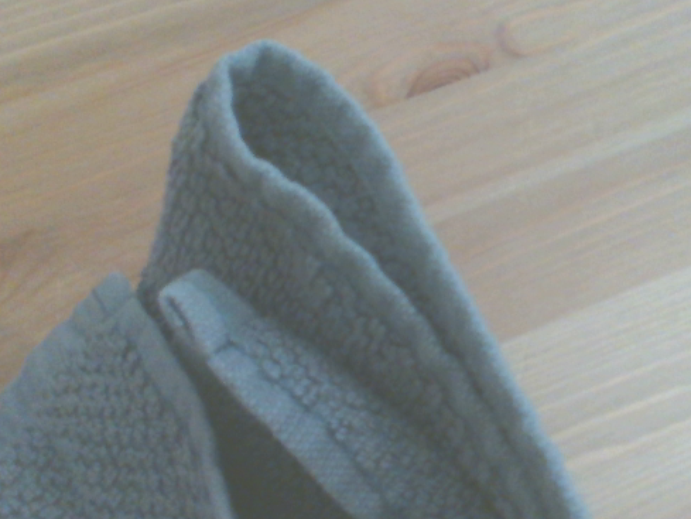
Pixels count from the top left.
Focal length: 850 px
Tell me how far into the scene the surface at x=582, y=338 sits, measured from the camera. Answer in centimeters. 28.3 centimeters
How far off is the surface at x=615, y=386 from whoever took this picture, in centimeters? 27.8 centimeters
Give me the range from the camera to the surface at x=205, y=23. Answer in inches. 12.5 inches
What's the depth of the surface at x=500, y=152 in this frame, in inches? 12.0 inches
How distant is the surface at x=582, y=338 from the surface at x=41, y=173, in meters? 0.190 meters
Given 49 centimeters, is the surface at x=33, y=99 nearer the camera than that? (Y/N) Y
